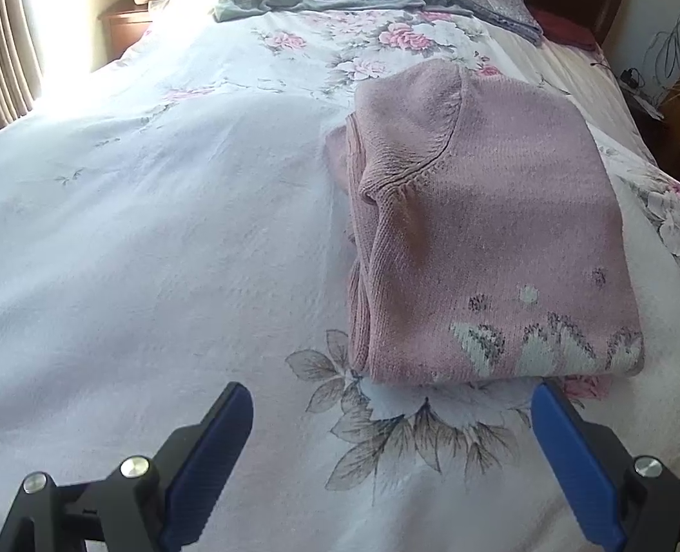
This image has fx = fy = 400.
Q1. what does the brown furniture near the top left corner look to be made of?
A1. Wood

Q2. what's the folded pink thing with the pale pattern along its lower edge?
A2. It's a folded knit sweater.

Q3. What distance separates point (x=542, y=149) from the camera, in metres? Number only.
A3. 0.27

Q4. From the camera's viewpoint, is the pink sweater at (x=487, y=229) closer in than point (x=218, y=116)?
A4. yes

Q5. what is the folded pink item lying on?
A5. It's lying on a bed with a white floral cover.

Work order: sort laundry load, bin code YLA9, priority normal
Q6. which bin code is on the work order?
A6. YLA9

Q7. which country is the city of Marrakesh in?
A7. Morocco

